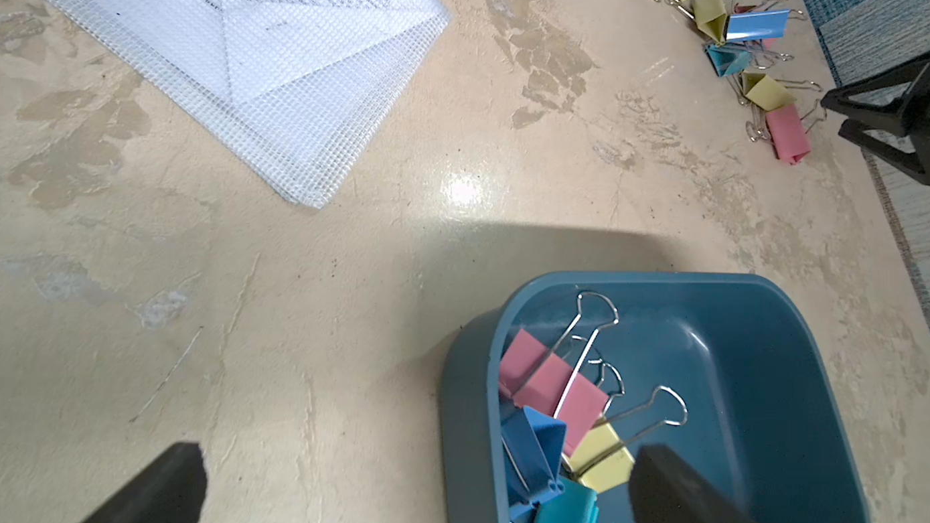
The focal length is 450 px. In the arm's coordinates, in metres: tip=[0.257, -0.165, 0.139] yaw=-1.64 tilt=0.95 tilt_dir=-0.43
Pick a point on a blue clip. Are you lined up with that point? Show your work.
Blue clip: pixel (531, 432)
Spot straight below the gripper: (301, 439)
Error right in the picture ≈ 0.096 m
Error up in the picture ≈ 0.002 m
Picture right, in the arm's axes = (cos(yaw), sin(yaw)) = (cos(-1.64), sin(-1.64)) = (-0.069, -0.998)
Picture up, in the arm's axes = (-sin(yaw), cos(yaw)) = (0.998, -0.069)
Move = error right × picture right + error up × picture up = 0.096 × (-0.069, -0.998) + 0.002 × (0.998, -0.069) = (-0.005, -0.096) m
New position = tip + move = (0.257, -0.165) + (-0.005, -0.096) = (0.252, -0.261) m
Distance to move = √((-0.005)² + (-0.096)²) = 0.096 m
Lined up (within 0.02 m)? 0.096 ≥ 0.02, so no
